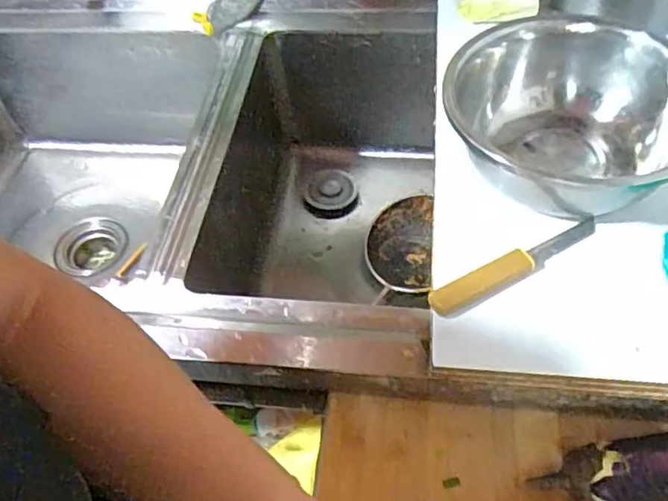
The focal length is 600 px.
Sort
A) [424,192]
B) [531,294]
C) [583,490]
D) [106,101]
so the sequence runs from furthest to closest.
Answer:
1. [106,101]
2. [424,192]
3. [531,294]
4. [583,490]

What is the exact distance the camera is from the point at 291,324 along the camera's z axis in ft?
1.783

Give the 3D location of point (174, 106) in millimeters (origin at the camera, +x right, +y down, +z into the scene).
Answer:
(-259, -233, 967)

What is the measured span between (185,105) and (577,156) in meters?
0.615

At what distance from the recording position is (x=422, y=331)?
522 millimetres

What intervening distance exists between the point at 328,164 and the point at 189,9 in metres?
0.322

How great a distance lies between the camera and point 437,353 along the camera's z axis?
47.9cm

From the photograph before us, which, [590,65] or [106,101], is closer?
[590,65]

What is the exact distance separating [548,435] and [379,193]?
19.94 inches

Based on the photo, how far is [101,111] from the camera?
3.334 feet

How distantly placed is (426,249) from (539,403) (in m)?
0.397

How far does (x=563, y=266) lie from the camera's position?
51.9cm

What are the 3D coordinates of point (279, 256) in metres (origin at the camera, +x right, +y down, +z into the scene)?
(-0.085, 0.010, 0.934)

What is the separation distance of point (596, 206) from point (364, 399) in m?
0.266

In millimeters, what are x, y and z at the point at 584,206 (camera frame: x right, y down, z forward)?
(216, -38, 514)

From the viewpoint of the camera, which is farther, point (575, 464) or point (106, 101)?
point (106, 101)

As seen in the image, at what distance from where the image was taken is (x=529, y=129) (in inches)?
24.75

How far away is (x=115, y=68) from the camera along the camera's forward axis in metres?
0.941

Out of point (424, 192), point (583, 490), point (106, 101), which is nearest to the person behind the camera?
point (583, 490)

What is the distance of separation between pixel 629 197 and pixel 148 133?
2.591 ft

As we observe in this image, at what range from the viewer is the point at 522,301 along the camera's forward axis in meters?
0.500

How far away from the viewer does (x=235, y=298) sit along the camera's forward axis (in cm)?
56.3

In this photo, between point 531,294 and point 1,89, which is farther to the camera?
point 1,89
